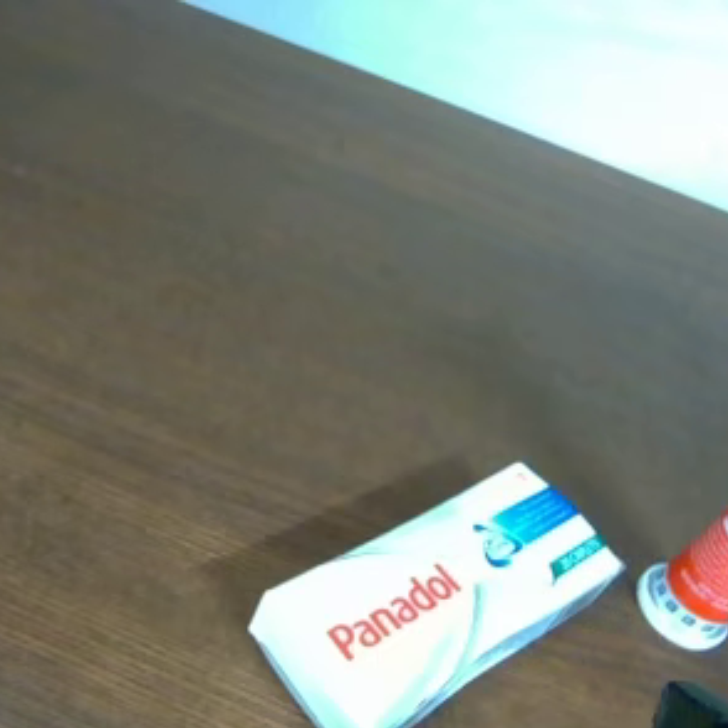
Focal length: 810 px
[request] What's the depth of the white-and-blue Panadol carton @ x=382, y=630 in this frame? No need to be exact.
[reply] 9 inches
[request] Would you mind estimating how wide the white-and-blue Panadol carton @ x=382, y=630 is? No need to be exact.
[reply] 2 inches
